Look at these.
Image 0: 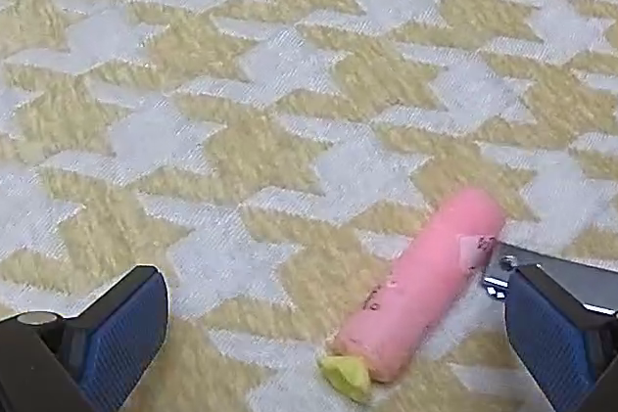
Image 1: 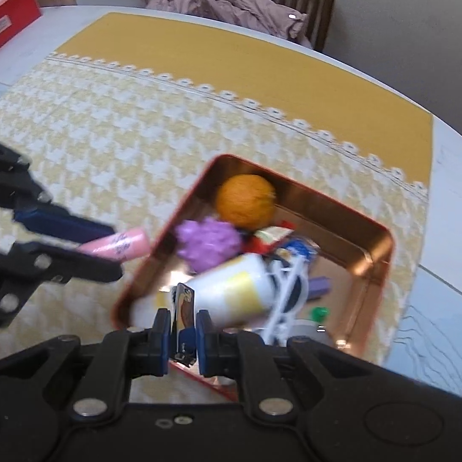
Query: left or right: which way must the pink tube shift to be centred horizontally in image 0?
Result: left
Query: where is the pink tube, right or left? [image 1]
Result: left
